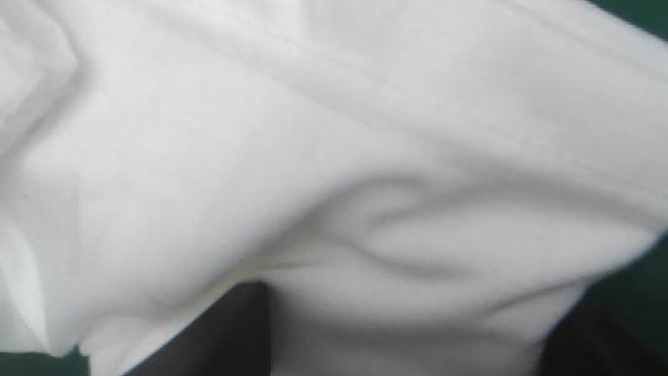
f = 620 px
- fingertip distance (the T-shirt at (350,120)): 4.4 cm
